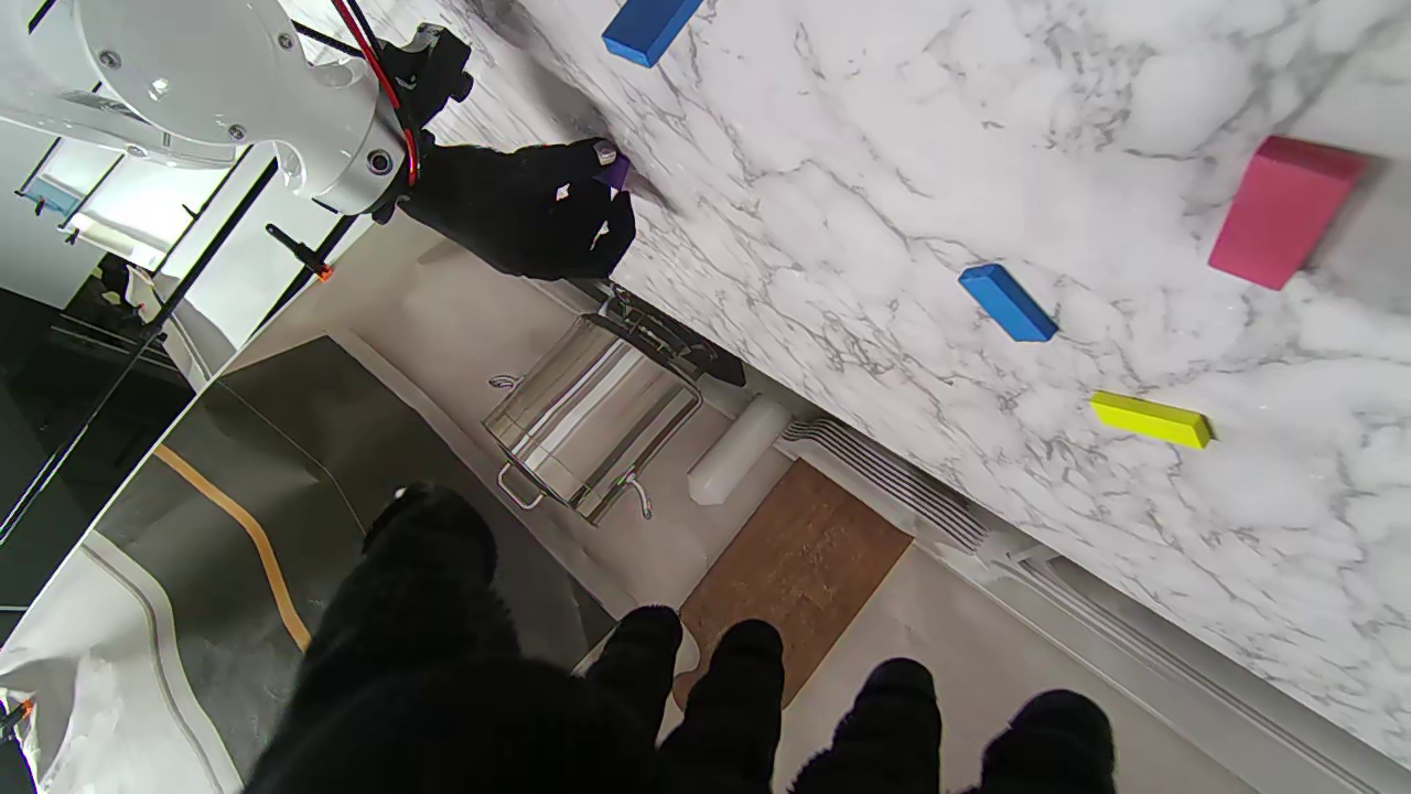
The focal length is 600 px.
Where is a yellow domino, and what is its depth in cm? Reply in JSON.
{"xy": [1177, 426], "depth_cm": 25.2}
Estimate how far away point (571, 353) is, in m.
0.928
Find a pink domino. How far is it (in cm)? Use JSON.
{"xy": [1301, 174], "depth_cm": 13.2}
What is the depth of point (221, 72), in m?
0.251
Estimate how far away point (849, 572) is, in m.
0.675
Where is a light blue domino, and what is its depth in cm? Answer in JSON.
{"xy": [987, 279], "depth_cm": 24.9}
